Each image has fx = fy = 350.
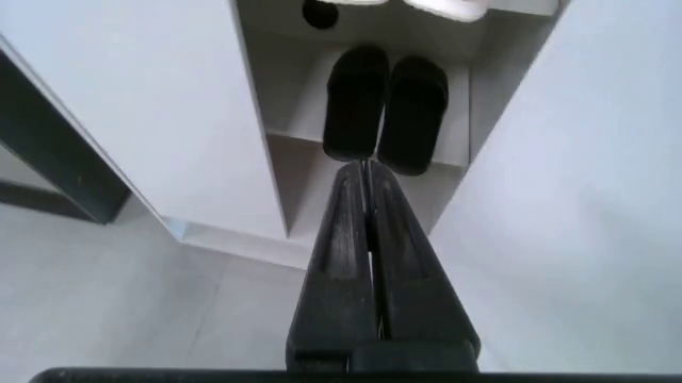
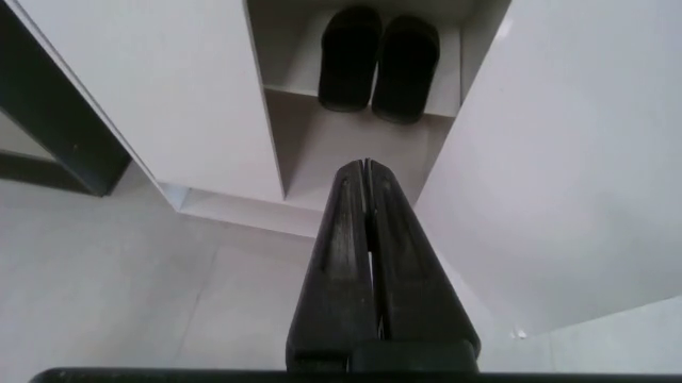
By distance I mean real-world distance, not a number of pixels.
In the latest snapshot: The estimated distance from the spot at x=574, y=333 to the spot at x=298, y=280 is 52.6 cm.
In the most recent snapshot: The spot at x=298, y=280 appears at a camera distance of 69.7 cm.
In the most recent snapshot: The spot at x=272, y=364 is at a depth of 62.8 cm.
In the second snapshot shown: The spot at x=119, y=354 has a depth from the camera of 64.5 cm.
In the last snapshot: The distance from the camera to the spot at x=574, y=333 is 63.5 cm.
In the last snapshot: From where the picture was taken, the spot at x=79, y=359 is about 63.9 cm away.
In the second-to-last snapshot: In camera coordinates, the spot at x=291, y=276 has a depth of 72.2 cm.
